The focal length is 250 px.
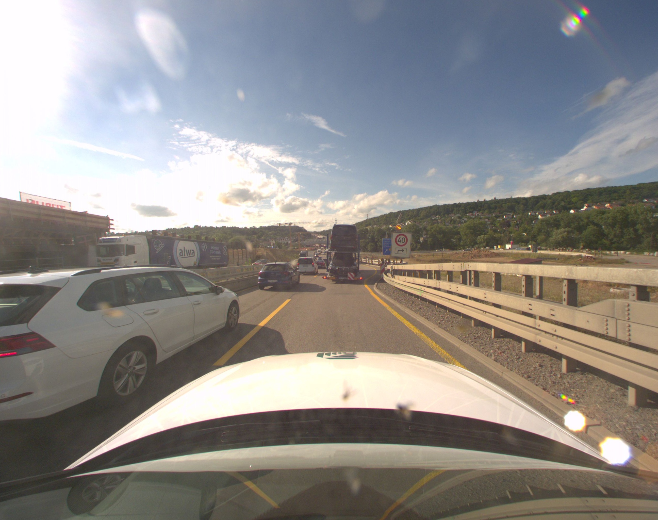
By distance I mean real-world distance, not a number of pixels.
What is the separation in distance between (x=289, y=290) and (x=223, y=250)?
84.6 ft

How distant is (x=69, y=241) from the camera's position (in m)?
23.6

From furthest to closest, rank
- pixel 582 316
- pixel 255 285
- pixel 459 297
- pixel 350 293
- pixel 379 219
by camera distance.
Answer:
1. pixel 379 219
2. pixel 255 285
3. pixel 350 293
4. pixel 459 297
5. pixel 582 316

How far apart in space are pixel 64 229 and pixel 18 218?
384 cm

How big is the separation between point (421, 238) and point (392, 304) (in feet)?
27.5

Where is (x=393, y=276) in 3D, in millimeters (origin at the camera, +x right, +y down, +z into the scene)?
(2691, 814, 11111)

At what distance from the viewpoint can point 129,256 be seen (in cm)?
2046

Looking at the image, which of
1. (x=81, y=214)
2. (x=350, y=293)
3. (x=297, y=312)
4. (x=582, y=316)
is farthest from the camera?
(x=81, y=214)

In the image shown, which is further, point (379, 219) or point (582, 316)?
point (379, 219)

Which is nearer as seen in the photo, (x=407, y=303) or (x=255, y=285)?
(x=407, y=303)

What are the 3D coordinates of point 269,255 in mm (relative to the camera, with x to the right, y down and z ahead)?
(-20551, -930, 78718)

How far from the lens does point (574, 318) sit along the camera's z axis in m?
2.69

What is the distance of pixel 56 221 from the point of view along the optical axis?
807 inches

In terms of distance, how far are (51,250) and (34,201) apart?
17.2ft

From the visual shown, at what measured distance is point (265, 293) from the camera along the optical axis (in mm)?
11875

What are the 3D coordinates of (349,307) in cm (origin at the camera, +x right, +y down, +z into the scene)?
(52, 156, 804)

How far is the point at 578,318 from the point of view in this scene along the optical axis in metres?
2.65

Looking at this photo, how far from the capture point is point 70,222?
2167cm

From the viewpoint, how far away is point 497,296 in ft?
13.1

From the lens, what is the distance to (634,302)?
2.19m

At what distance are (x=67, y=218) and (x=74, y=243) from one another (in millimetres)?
6645

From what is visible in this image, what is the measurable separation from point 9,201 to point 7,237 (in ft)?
12.6

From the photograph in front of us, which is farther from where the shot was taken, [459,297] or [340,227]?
[340,227]
